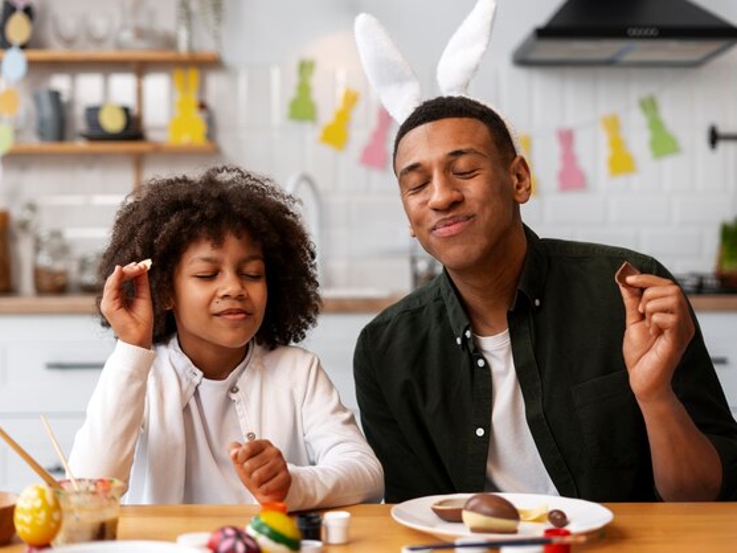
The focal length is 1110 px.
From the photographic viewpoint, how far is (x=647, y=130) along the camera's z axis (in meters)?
4.12

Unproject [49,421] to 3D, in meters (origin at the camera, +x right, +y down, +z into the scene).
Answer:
(-1.00, 0.45, 3.47)

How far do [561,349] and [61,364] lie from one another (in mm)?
1960

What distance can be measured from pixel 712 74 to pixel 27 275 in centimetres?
264

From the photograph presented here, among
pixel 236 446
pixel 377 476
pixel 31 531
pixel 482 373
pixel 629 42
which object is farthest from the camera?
pixel 629 42

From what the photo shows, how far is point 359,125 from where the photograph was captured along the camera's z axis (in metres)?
4.12

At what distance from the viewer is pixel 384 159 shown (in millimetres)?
4106

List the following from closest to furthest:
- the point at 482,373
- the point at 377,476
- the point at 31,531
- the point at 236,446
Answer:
the point at 31,531 < the point at 236,446 < the point at 377,476 < the point at 482,373

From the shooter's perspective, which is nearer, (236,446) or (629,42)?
(236,446)

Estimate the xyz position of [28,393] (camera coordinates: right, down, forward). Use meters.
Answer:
(-1.06, 0.36, 3.46)

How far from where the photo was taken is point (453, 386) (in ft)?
6.57

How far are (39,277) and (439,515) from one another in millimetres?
2908

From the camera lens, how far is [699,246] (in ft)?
13.5

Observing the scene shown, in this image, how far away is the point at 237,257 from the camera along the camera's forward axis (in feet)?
6.33

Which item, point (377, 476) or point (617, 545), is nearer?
point (617, 545)

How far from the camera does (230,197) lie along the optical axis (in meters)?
2.02

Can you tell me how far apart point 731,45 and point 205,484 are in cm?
268

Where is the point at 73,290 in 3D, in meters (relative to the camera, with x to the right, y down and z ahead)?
(-1.08, 0.05, 4.07)

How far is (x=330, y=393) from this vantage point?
74.4 inches

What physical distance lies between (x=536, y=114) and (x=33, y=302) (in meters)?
1.91

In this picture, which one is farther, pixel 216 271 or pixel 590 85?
pixel 590 85

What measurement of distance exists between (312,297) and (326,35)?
7.03ft

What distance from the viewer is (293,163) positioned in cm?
412
